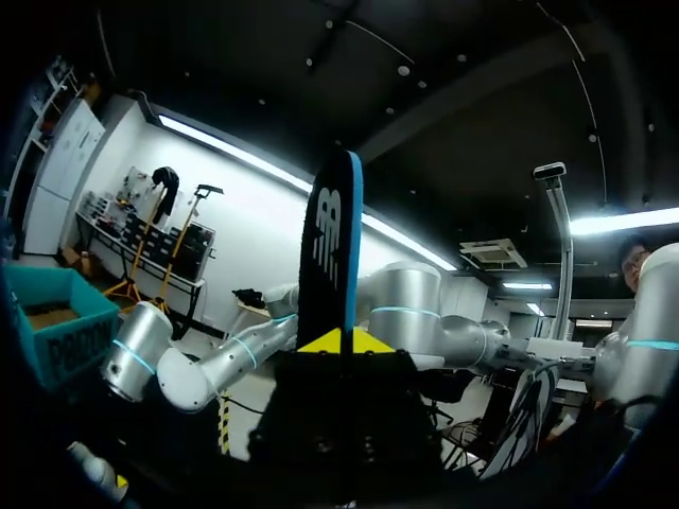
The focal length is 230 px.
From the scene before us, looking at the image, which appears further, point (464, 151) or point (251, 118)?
point (251, 118)

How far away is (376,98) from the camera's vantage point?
1.978 m

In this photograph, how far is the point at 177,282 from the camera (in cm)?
236.5

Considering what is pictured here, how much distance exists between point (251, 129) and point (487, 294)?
5990mm

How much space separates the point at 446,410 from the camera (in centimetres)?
249.1

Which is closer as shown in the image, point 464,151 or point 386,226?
point 464,151

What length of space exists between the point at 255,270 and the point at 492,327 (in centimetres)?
285.1

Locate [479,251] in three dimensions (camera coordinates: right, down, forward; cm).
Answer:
(223.0, 3.6, 322.3)

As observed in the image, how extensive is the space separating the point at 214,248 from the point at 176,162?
1.452 metres

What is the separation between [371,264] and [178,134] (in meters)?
3.827

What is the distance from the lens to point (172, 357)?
27.1cm

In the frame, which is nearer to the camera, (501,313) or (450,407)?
(450,407)

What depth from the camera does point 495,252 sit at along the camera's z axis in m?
3.036

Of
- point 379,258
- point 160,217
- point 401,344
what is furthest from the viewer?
point 379,258

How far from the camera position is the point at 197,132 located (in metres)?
2.227

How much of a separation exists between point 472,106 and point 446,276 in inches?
137.62

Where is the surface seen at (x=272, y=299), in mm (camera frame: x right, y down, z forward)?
(-199, 138, 587)

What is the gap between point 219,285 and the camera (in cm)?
260.0

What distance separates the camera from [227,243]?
2685 mm

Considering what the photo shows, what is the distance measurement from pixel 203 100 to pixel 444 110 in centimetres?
321.4

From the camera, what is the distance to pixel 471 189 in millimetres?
2798

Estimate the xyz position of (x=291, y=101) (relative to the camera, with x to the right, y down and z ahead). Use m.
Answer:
(-0.675, -1.895, 2.343)

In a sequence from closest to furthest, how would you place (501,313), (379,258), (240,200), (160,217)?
(160,217)
(240,200)
(379,258)
(501,313)
